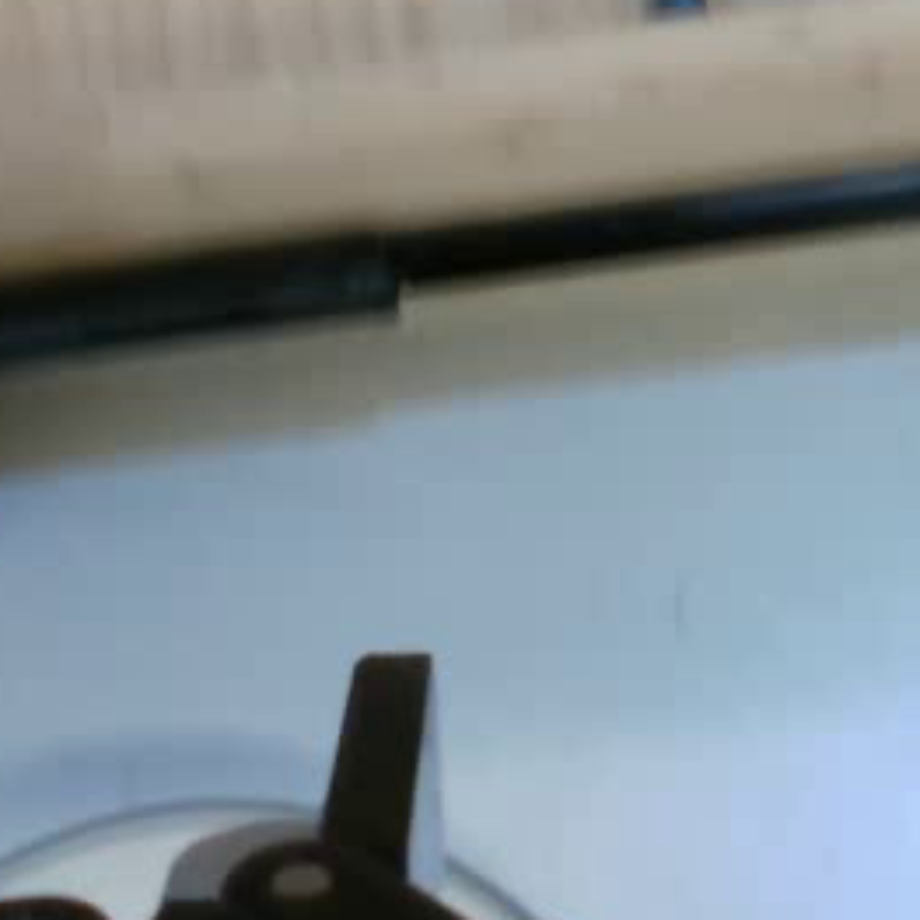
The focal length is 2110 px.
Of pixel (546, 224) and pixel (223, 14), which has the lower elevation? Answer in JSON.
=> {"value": "pixel (223, 14)"}
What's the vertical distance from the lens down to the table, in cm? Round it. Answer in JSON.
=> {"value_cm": 43}
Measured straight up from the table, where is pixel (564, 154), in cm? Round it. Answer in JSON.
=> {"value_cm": 10}
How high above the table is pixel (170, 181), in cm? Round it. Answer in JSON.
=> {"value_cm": 11}
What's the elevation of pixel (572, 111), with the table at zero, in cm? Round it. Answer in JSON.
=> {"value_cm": 12}
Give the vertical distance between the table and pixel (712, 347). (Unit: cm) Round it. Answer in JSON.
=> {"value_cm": 0}
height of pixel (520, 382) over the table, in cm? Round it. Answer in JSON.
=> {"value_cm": 0}
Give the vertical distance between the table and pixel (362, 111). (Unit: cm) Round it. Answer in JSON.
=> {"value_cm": 12}
